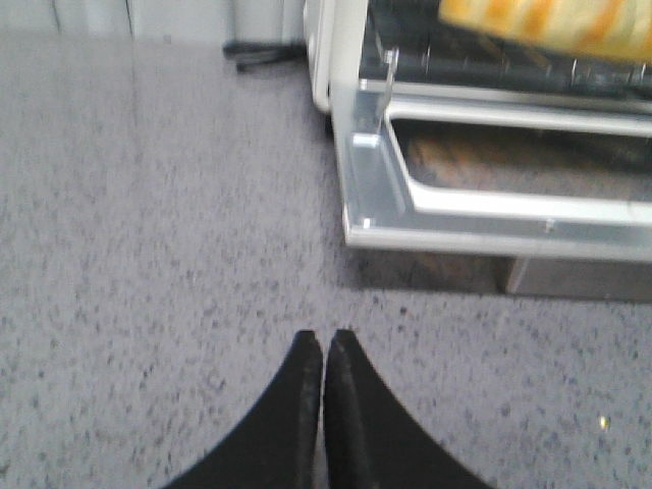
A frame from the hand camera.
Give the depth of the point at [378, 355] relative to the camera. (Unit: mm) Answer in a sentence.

It's about 184 millimetres away.

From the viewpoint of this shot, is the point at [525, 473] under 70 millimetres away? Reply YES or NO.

NO

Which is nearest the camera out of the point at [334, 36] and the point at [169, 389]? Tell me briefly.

Looks like the point at [169, 389].

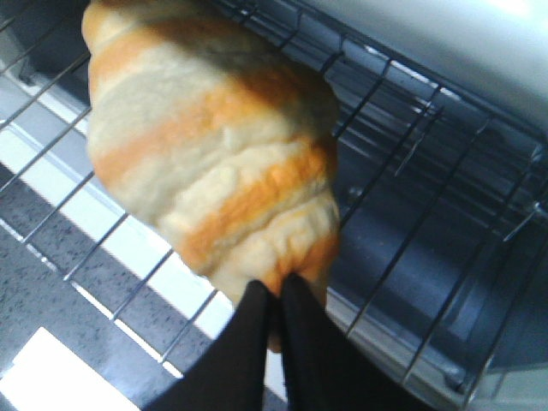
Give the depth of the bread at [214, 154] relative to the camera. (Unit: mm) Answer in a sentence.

It's about 115 millimetres away.

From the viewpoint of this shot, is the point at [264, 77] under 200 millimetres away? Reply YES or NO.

YES

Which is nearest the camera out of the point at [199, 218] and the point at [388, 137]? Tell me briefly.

Looks like the point at [199, 218].

